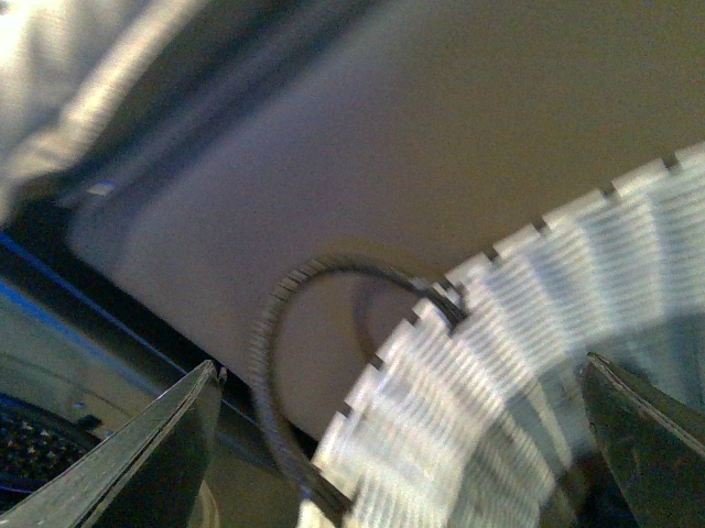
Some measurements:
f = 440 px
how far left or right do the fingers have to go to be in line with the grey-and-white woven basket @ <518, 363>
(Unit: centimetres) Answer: Right: 10.9 centimetres
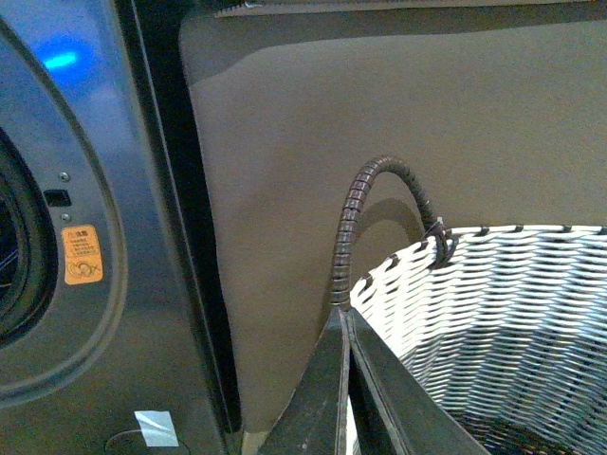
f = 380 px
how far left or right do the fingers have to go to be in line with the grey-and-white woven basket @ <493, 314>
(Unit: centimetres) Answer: Right: 16.9 centimetres
